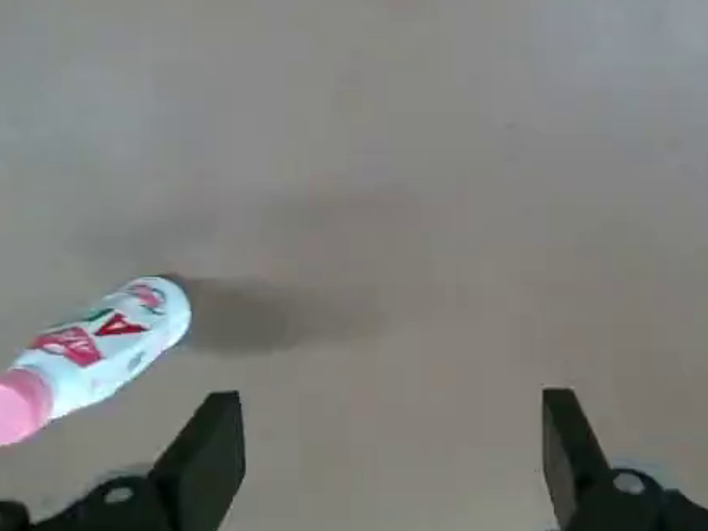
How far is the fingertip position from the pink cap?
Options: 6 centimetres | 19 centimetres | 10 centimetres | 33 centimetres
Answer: 33 centimetres
